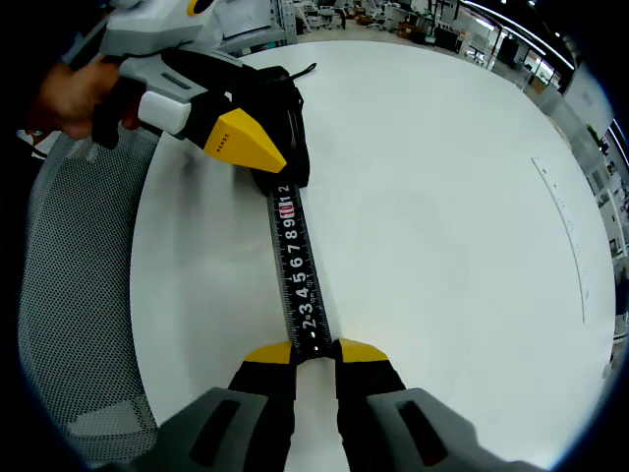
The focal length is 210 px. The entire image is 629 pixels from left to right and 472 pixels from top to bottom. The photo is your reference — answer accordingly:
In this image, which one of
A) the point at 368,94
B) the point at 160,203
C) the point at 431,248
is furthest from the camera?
the point at 368,94

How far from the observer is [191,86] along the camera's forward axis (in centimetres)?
7.8

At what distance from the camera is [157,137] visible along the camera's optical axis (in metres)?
0.223

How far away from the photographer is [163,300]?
138 mm

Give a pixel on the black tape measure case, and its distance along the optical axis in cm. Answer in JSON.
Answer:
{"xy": [284, 92], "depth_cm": 10.6}

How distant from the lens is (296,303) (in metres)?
0.120

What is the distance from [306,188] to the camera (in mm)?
165

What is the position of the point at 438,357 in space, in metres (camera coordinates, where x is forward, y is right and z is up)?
(0.115, 0.088, -0.083)

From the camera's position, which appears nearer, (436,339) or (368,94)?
(436,339)

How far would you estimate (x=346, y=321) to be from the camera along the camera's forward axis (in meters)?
0.130

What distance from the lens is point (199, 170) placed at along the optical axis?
0.596 feet

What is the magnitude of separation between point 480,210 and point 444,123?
0.129 m

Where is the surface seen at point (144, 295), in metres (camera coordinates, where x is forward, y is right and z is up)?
(0.139, -0.160, -0.048)

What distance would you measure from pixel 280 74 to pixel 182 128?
0.240 feet

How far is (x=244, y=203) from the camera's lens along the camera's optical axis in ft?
0.537

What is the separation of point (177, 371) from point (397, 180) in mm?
248

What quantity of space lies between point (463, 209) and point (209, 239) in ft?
0.728
